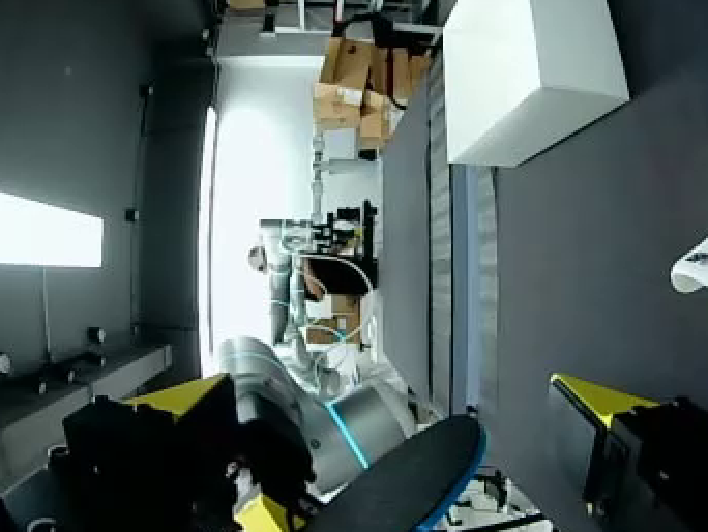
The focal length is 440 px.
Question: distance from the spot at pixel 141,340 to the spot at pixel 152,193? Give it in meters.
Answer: Just about 1.677 m.

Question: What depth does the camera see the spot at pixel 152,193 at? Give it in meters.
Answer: About 4.568 m from the camera.

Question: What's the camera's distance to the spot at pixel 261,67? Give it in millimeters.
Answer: Its depth is about 4758 mm.

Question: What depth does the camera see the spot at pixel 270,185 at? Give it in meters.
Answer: It's roughly 4.718 m from the lens.

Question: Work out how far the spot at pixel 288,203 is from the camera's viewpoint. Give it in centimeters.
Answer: 468.3 cm from the camera.

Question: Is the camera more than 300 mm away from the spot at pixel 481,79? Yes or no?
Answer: yes

